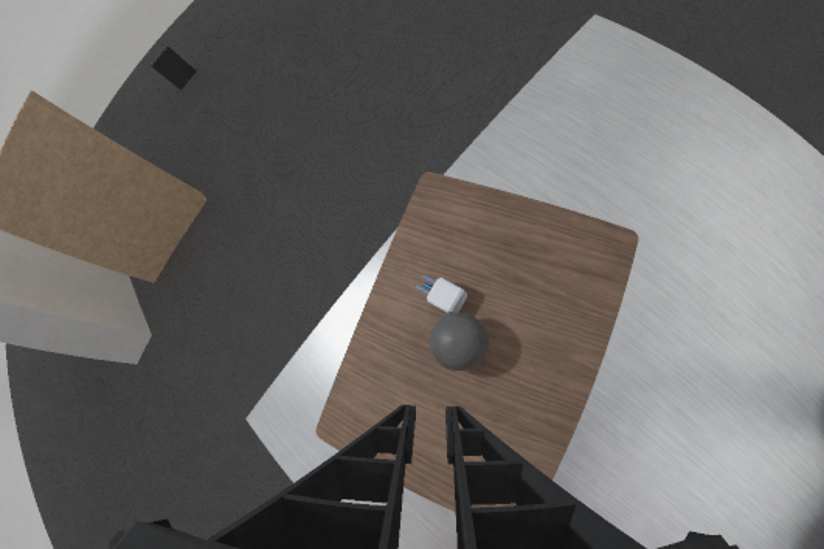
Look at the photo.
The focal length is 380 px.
How far must the jaws travel forward to reach the level of the ball located at column 458, row 341, in meters?
Answer: 0.201m
Which gripper-frame move puts the fingers right at the spot at column 632, row 486, in meters?
Answer: Right: 0.196m, down: 0.193m and forward: 0.144m
does the charger located at column 446, row 295 fall within 0.2m of gripper tips
Yes or no?
Answer: No
